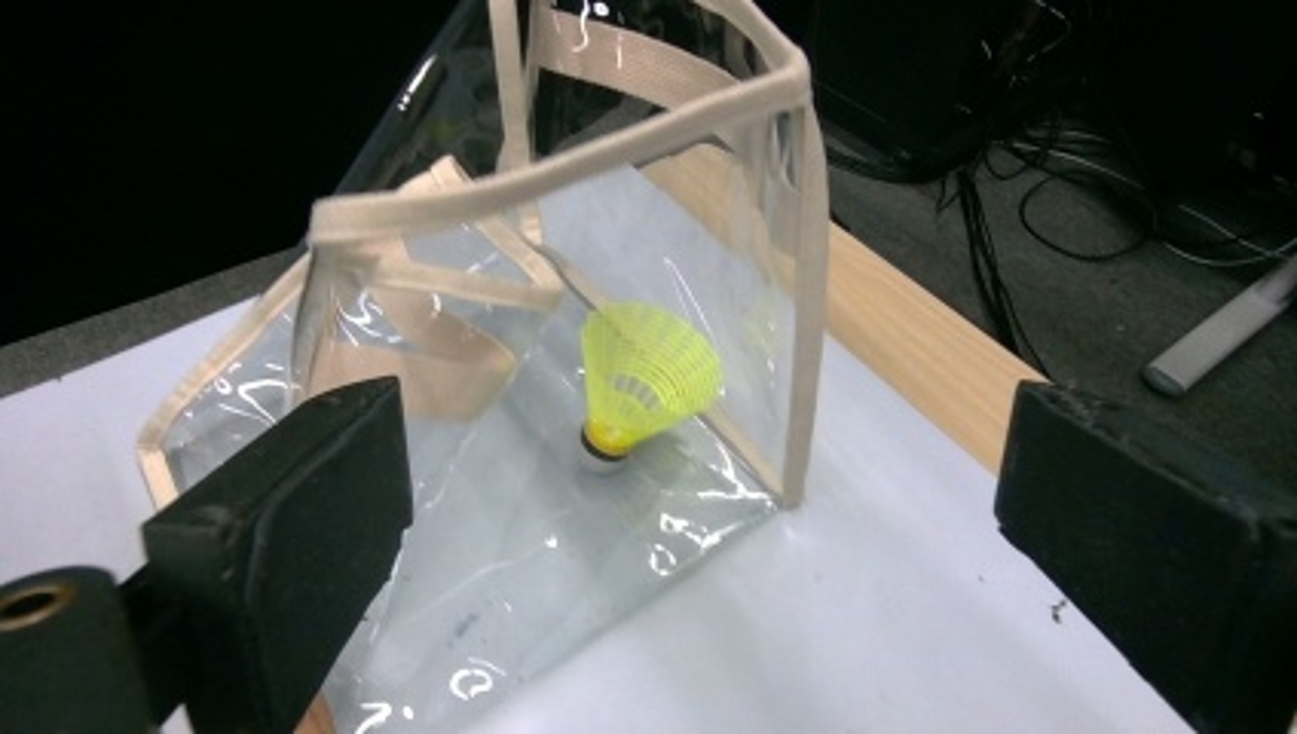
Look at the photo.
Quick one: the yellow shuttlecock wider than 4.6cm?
Yep.
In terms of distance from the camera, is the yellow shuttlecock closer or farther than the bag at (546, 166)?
farther
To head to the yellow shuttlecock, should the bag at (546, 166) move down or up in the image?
down
